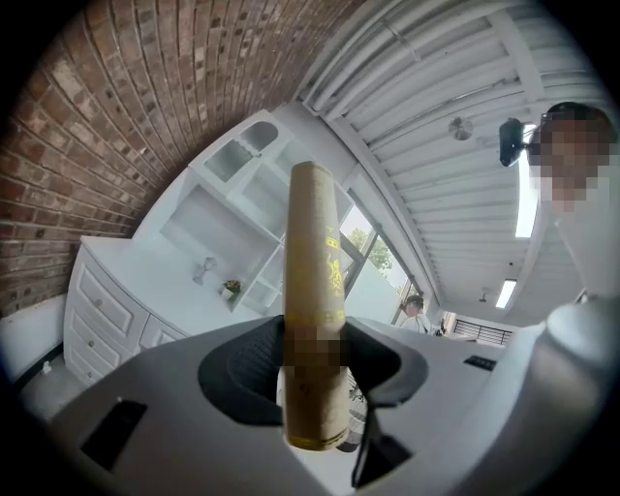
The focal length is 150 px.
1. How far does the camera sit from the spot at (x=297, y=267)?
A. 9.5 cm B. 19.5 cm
A.
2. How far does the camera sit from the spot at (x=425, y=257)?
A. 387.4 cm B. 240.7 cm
B.
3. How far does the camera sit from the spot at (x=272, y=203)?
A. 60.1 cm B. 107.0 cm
B.
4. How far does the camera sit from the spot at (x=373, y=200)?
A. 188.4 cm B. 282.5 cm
A.
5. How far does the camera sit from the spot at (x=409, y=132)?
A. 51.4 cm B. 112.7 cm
B.
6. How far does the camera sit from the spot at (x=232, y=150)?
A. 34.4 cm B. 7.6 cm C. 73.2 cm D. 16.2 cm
C.
